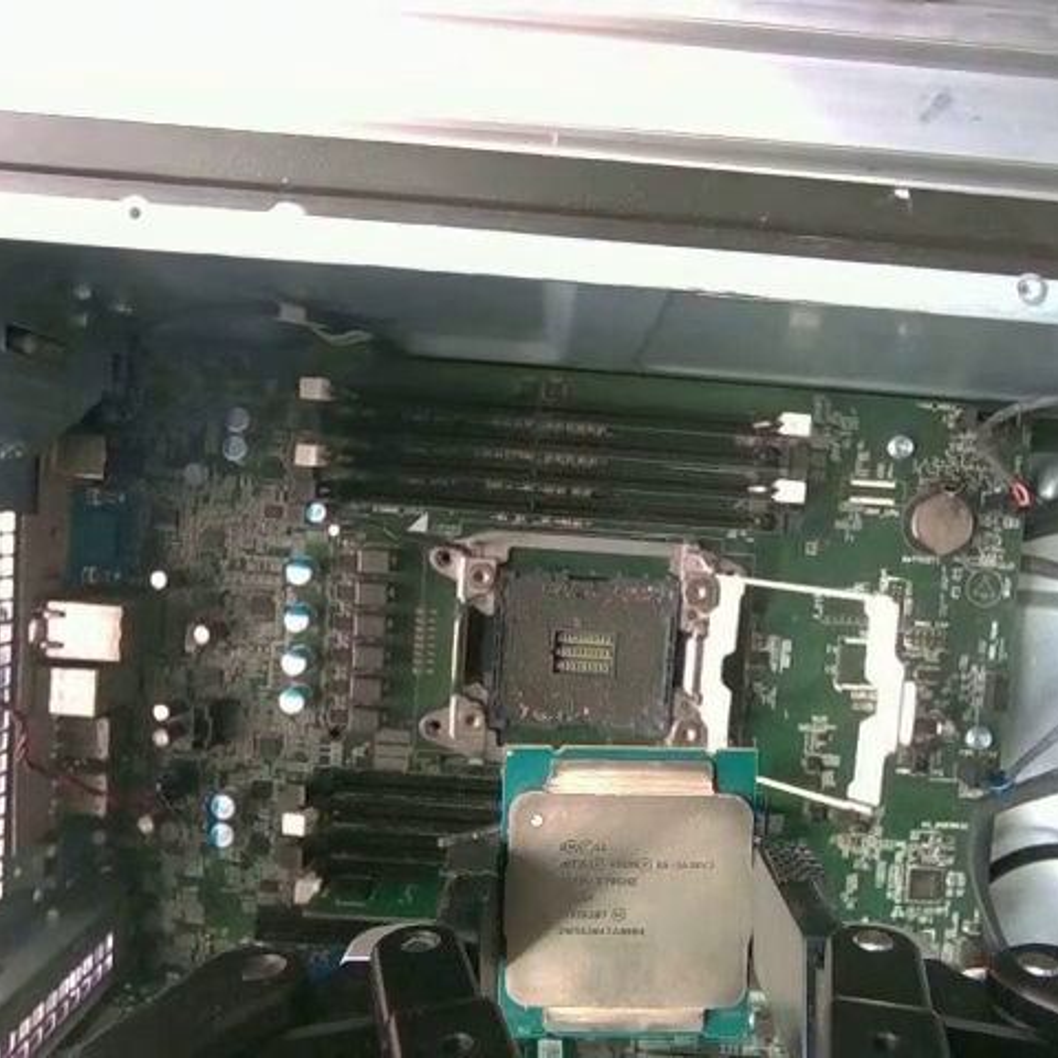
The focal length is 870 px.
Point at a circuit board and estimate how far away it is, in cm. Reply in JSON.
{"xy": [821, 501], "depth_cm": 29.0}
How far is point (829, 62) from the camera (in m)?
0.30
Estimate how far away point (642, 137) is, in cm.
30.2
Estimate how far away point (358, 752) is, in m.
0.29
